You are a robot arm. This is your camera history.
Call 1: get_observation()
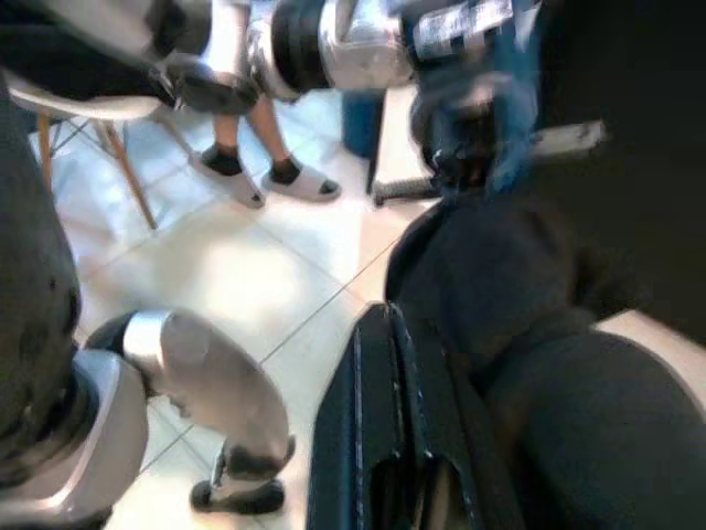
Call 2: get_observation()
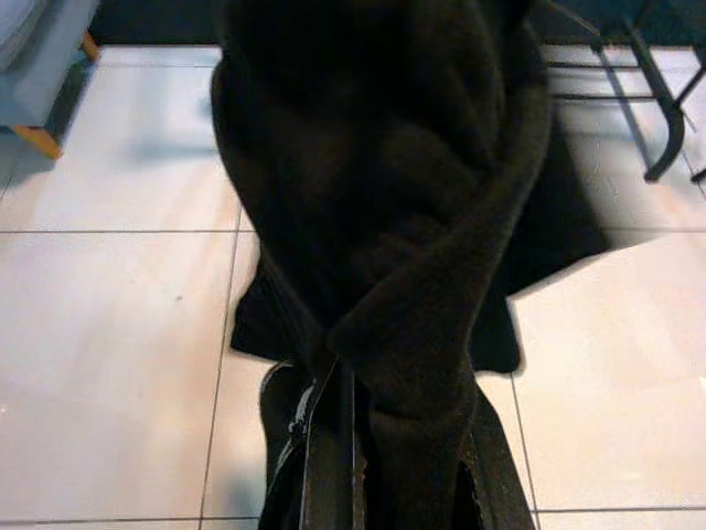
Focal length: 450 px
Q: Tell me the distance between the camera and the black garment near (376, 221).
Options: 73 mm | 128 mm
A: 73 mm
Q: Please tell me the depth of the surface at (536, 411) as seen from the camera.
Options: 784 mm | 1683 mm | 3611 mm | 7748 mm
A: 784 mm
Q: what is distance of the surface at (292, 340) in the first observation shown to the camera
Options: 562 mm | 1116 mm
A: 1116 mm
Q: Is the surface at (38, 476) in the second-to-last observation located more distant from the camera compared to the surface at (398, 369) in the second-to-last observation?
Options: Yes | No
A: Yes
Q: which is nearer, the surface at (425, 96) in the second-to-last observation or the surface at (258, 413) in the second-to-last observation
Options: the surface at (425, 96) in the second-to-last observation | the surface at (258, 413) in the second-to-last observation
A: the surface at (425, 96) in the second-to-last observation
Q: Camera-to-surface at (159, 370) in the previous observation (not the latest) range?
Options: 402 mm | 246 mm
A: 402 mm
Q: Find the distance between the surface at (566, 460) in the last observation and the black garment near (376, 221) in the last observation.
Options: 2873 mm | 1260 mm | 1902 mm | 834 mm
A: 834 mm
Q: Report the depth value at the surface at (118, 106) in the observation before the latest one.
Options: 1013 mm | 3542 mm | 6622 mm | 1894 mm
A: 1013 mm
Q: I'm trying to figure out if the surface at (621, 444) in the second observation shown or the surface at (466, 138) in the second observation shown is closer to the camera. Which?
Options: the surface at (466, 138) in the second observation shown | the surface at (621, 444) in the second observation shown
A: the surface at (466, 138) in the second observation shown
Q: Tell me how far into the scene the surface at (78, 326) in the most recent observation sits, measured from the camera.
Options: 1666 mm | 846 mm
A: 846 mm
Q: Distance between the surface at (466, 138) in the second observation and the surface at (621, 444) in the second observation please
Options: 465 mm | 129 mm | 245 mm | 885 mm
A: 885 mm
